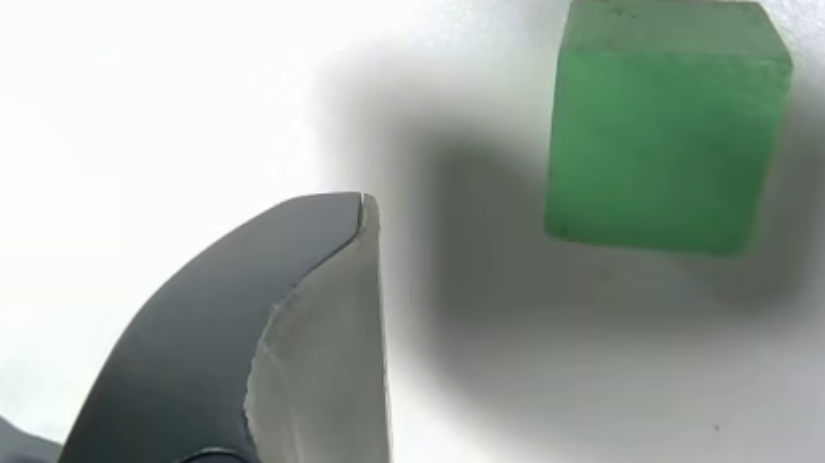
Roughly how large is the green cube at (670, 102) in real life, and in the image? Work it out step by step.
True size ≈ 5.3 cm
Edges: (658, 249), (680, 0)
Size in pixels = sqrt((680 - 658)^2 + (249 - 0)^2) = 250 px
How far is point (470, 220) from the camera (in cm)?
21.0
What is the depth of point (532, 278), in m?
0.214
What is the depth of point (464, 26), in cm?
18.3
